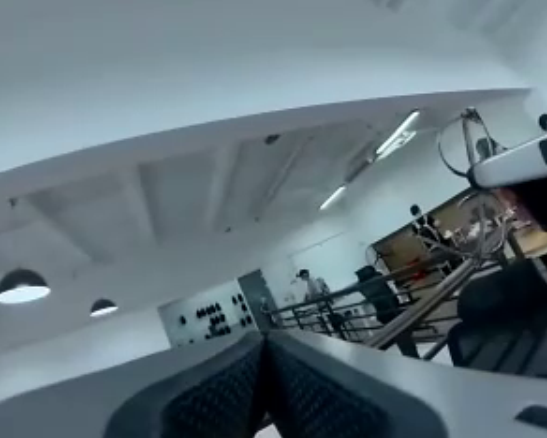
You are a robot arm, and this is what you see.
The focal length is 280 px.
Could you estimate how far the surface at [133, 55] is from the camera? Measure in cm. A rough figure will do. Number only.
138
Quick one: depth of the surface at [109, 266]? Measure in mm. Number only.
6077
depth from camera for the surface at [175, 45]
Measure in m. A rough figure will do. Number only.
1.50
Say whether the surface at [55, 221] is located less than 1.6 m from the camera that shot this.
No
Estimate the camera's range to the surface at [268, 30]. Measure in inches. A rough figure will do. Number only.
73
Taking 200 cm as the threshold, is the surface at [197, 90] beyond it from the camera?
No
